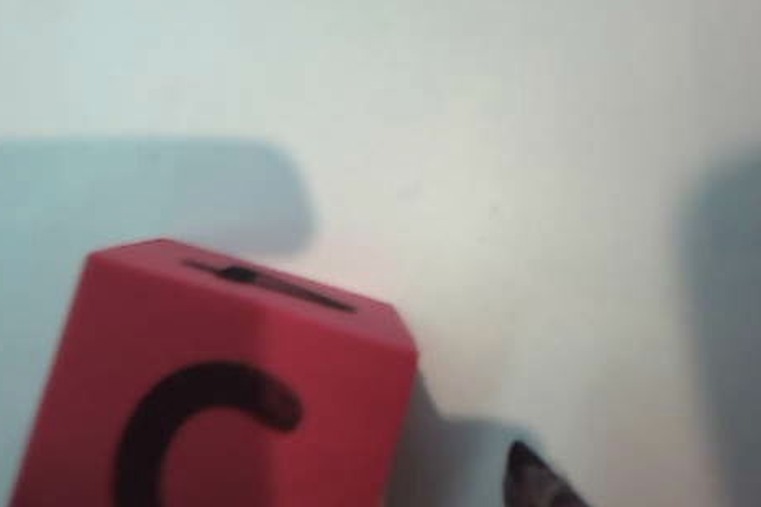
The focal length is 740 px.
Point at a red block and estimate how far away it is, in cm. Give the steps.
Position in the image: (220, 417)
Edge pixels: (46, 388), (382, 487)
Apparent span = √((382 − 46)² + (487 − 388)²) = 350 px
Physical span ≈ 4.9 cm
Distance = focal length × physical span ÷ apparent span = 740 × 4.9 ÷ 350 = 10.4 cm
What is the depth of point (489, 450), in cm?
15.1
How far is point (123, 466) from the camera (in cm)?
10.5
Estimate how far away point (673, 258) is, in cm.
15.0
